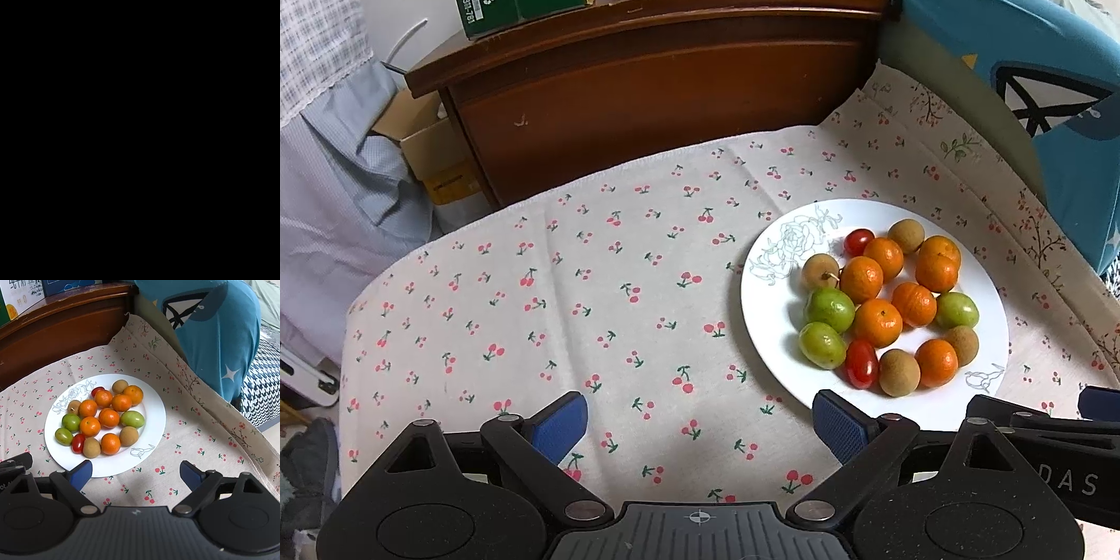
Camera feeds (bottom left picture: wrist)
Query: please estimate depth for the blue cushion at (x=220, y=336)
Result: 0.147m
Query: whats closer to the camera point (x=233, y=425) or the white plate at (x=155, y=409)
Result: point (x=233, y=425)
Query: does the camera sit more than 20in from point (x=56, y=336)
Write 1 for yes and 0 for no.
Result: 0
